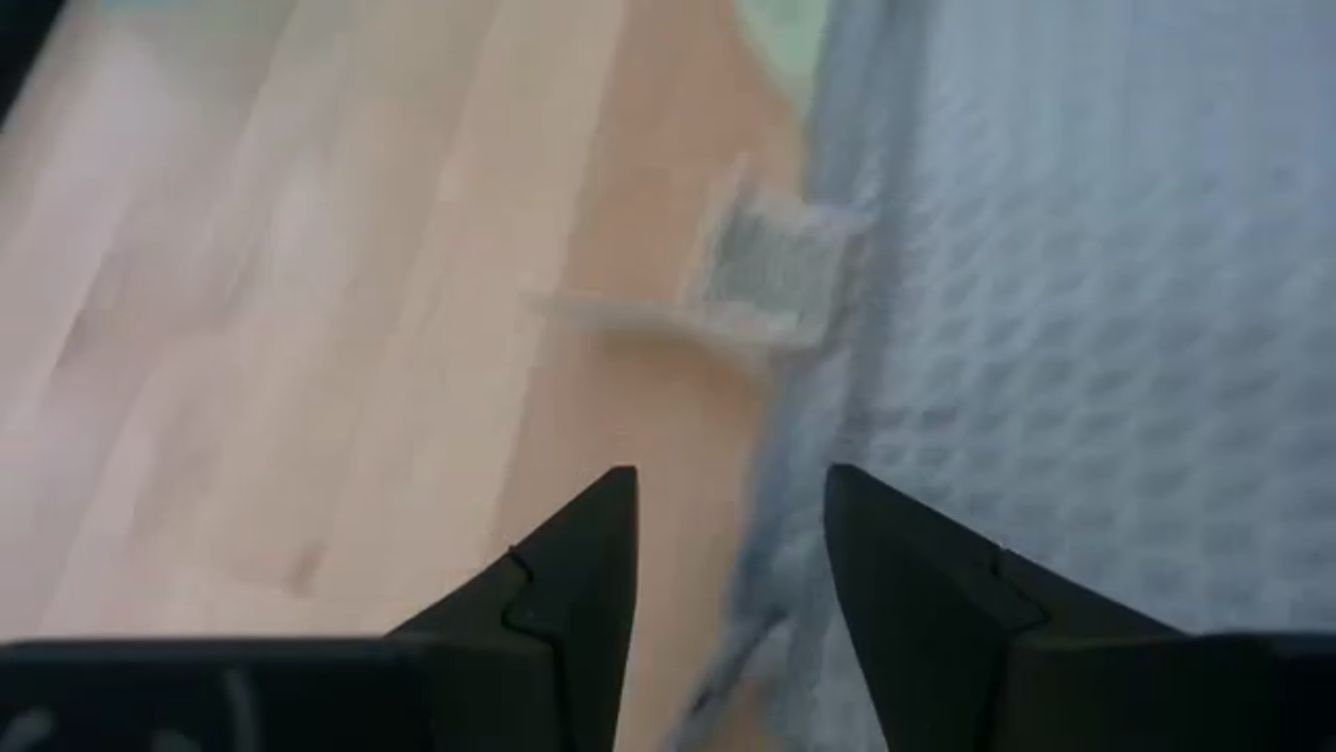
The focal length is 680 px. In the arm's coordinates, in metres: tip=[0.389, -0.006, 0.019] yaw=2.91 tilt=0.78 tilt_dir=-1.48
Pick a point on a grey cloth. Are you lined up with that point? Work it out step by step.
Grey cloth: at (1069, 374)
Where the gripper would land if lowered straight down: (762, 524)
Offset right in the picture ~ 0.055 m
Offset up in the picture ~ 0.019 m
Picture right, in the arm's axes = (cos(yaw), sin(yaw)) = (cos(2.91), sin(2.91)) = (-0.973, 0.230)
Picture up, in the arm's axes = (-sin(yaw), cos(yaw)) = (-0.230, -0.973)
Move = offset right * picture right + offset up * picture up = 0.055 * (-0.973, 0.230) + 0.019 * (-0.230, -0.973) = (-0.058, -0.006) m
Target = tip + move = (0.389, -0.006) + (-0.058, -0.006) = (0.331, -0.012) m
Distance to move = sqrt((-0.058)**2 + (-0.006)**2) = 0.058 m
Lined up (within 0.02 m)? 0.058 >= 0.02, so no
